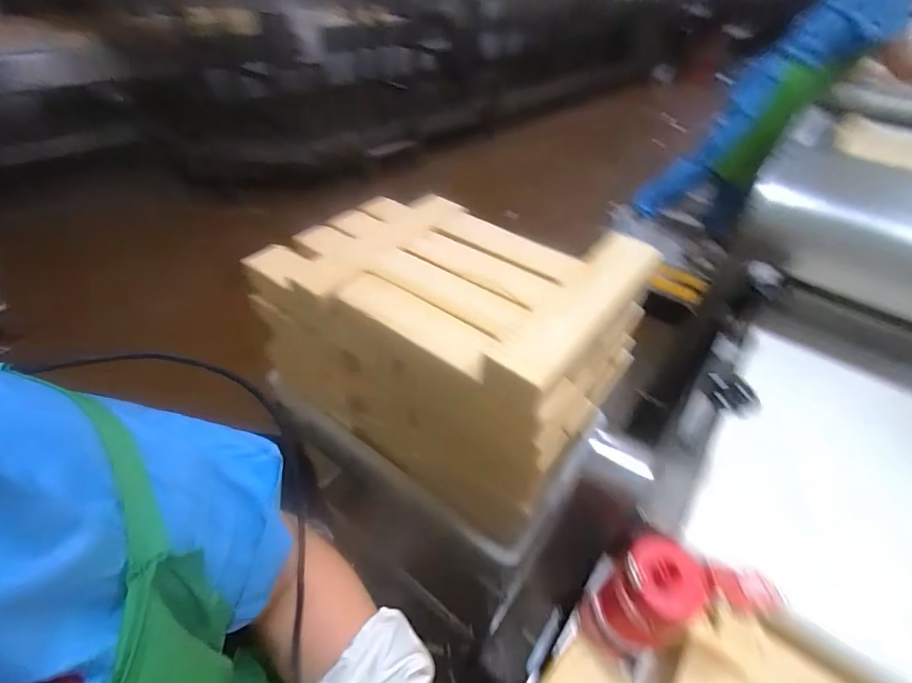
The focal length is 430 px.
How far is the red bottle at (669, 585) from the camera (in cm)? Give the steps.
Edge pixels: (588, 631), (759, 575)
Actual size ≈ 19.1 cm
Size in pixels = √((759 − 588)² + (631 − 575)²) = 180 px
Depth = focal length × actual size / size in pixels = 430 × 19.1 / 180 = 45.6 cm
